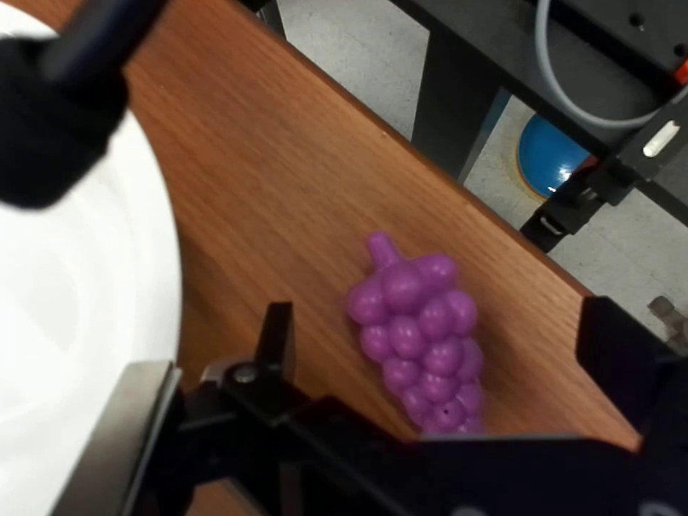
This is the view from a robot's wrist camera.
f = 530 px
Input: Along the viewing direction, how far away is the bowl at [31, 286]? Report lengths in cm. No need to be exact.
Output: 22 centimeters
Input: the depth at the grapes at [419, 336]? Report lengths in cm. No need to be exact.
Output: 18 centimeters
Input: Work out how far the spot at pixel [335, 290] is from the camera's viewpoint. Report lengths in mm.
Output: 217 millimeters
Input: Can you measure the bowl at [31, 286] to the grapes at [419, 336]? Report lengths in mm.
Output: 165 millimeters
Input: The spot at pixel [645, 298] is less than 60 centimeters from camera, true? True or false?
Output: false
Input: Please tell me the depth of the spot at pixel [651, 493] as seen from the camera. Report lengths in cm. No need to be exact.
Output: 7 centimeters
